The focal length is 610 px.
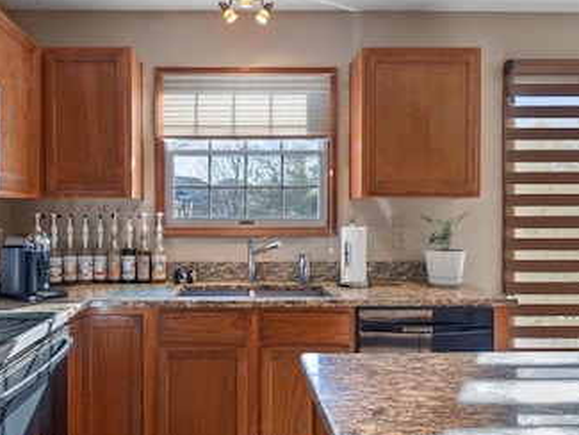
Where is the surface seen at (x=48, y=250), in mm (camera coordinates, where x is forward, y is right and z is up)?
(2828, -1151, -158)

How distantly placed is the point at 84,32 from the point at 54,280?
1379 mm

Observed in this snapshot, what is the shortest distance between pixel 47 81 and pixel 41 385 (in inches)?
64.0

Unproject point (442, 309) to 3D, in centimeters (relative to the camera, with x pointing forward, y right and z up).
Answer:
(276, 68, -41)

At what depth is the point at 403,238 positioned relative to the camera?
345cm

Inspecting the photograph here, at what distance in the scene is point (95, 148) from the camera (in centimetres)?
298

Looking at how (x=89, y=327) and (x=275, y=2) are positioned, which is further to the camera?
(x=275, y=2)

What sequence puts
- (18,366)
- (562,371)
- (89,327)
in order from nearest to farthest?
1. (562,371)
2. (18,366)
3. (89,327)

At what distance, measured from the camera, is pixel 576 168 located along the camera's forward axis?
3488 millimetres

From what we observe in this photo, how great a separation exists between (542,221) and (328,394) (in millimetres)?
2656

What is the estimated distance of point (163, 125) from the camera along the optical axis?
11.0 feet

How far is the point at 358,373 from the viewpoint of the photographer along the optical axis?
1.36 metres

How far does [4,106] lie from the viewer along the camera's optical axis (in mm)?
2515

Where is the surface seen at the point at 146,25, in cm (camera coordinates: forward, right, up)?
(335, -80, 106)

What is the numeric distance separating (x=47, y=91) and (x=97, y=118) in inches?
11.0

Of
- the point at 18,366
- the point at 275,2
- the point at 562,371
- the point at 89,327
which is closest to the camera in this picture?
the point at 562,371

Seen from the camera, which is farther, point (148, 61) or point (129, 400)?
point (148, 61)

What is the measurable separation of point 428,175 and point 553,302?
1.11 meters

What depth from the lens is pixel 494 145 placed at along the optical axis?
3472mm

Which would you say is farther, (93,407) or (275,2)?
(275,2)

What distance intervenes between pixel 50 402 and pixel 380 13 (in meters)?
2.61

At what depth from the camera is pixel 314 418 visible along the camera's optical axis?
1.44 metres

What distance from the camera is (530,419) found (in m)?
1.02
